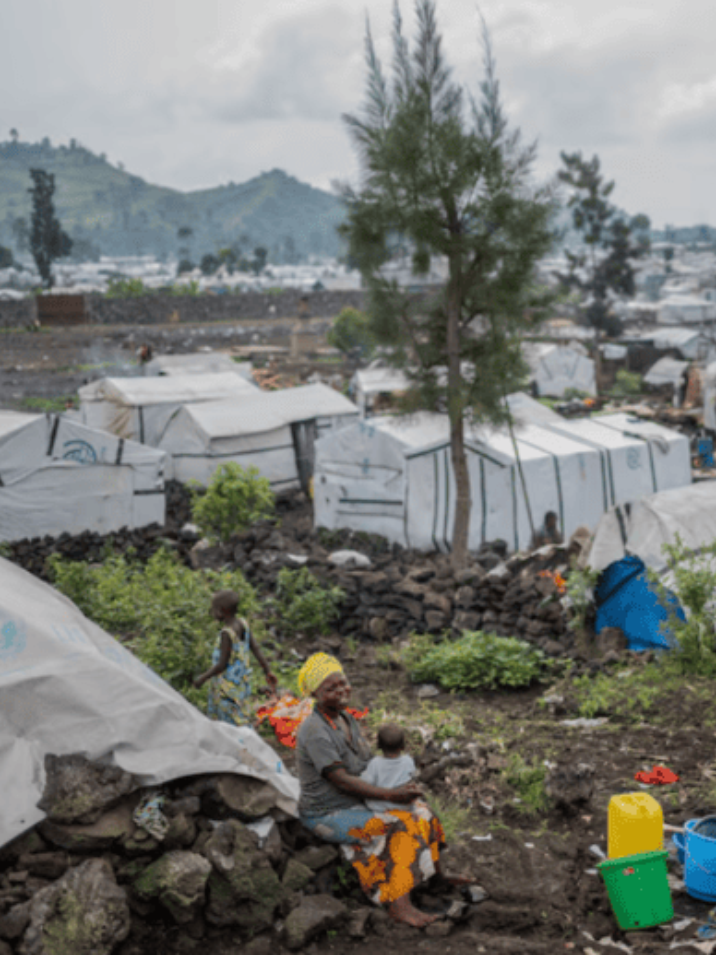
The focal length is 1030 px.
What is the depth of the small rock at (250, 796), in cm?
424.2
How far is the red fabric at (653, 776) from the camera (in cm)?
579.9
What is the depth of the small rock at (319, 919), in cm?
404.7
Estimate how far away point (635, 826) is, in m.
4.434
